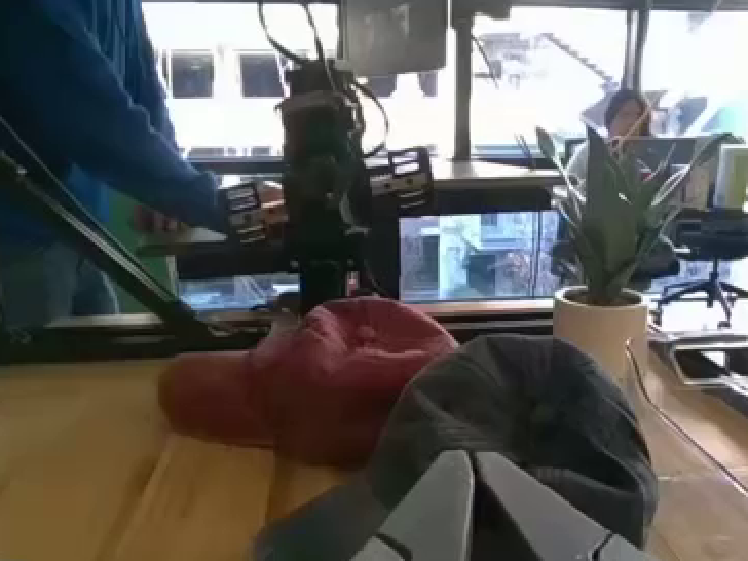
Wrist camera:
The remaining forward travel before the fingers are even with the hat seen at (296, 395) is 368 millimeters.
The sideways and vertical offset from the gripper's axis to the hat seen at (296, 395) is 100 millimeters to the left and 142 millimeters down.
